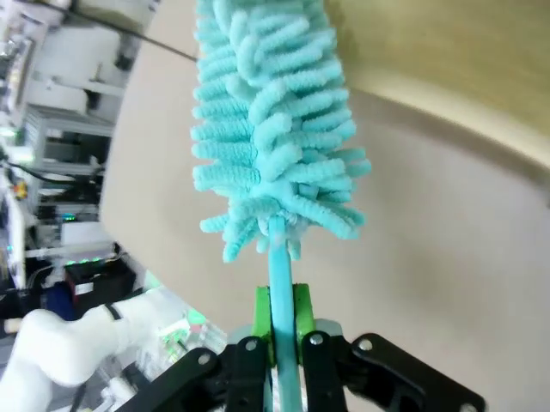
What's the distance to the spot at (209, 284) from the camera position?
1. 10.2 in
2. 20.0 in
2.

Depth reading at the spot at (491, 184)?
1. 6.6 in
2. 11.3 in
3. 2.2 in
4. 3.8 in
2.

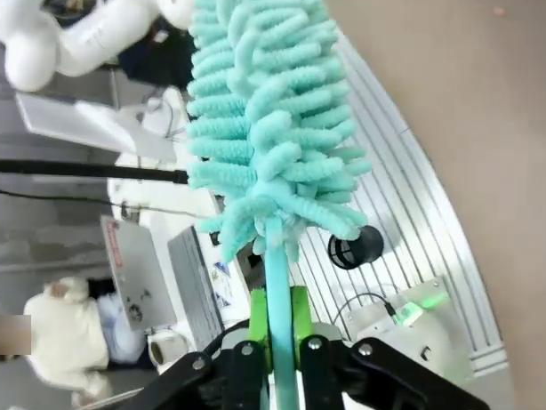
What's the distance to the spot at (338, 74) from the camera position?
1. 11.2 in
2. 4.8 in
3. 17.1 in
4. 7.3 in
2.

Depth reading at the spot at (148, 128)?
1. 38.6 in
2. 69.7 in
1.

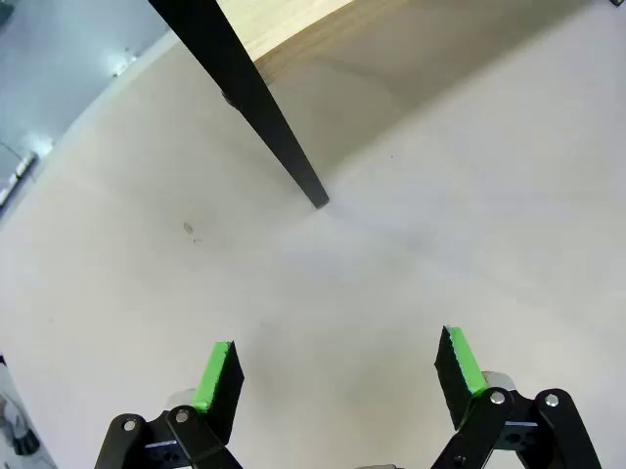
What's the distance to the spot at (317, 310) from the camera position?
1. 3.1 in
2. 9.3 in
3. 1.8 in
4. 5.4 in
2.

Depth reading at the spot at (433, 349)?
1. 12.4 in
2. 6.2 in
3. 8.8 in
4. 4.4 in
3.

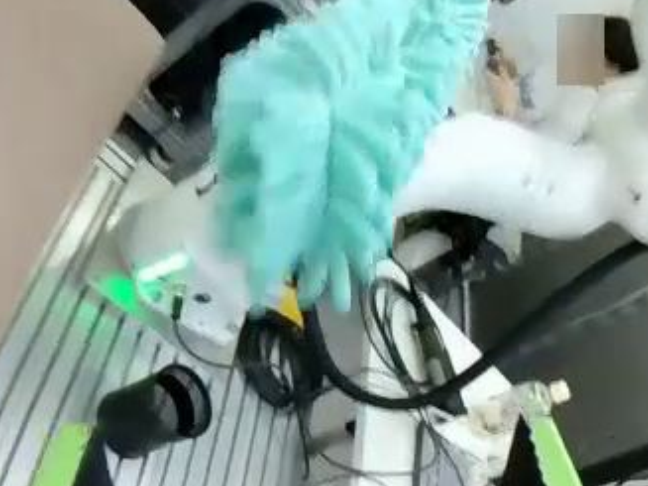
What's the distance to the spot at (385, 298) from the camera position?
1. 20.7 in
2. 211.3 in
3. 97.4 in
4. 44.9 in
4.

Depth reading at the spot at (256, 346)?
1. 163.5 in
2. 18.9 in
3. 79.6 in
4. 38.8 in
4.

